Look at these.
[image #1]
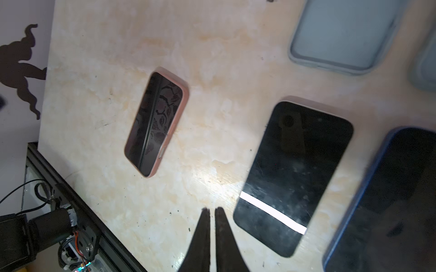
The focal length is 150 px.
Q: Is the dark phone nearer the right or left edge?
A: right
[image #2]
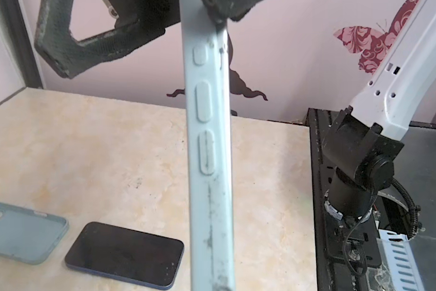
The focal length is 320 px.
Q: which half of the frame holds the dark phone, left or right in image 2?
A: left
